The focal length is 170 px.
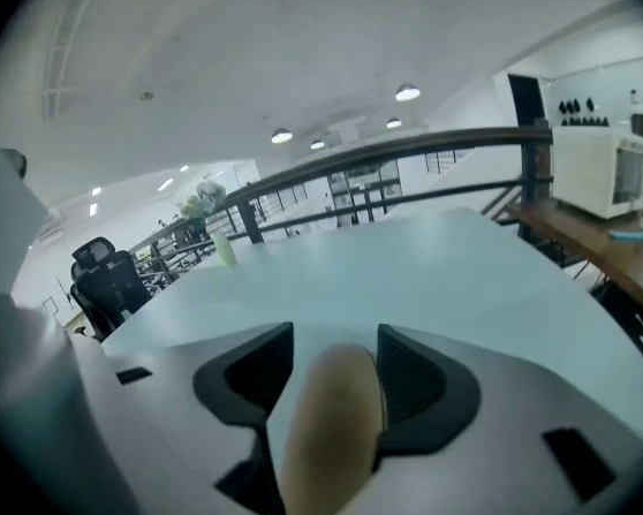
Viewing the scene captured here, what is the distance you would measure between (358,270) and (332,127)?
19.906ft

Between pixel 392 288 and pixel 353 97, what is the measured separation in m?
5.293

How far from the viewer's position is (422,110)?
3896 mm

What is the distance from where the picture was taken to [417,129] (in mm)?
5052

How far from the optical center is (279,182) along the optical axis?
0.740 m

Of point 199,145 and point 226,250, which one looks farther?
point 199,145

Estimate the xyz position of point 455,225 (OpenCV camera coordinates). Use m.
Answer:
(0.374, -0.085, 0.401)

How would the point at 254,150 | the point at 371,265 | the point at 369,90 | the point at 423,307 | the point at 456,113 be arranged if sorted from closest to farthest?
the point at 423,307 < the point at 371,265 < the point at 456,113 < the point at 369,90 < the point at 254,150

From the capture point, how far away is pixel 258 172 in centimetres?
522.4

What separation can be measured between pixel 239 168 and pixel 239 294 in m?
6.403

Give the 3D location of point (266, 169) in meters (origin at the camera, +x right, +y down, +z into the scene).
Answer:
(-1.940, -2.987, 5.516)

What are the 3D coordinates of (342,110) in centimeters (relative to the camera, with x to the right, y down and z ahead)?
(53.4, -423.5, 400.7)

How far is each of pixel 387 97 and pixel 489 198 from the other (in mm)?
4186

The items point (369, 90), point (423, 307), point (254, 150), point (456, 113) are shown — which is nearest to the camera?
point (423, 307)

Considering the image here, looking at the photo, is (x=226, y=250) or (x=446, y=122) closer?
(x=226, y=250)

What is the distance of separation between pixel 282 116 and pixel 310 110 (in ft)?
2.509

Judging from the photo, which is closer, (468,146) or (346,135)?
(468,146)

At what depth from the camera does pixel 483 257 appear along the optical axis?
262 mm

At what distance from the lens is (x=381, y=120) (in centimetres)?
469.6

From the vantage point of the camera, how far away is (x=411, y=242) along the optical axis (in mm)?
405

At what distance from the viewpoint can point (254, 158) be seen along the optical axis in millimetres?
4593

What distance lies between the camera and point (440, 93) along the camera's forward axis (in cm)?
271.8

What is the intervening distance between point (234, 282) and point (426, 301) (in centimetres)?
51.3
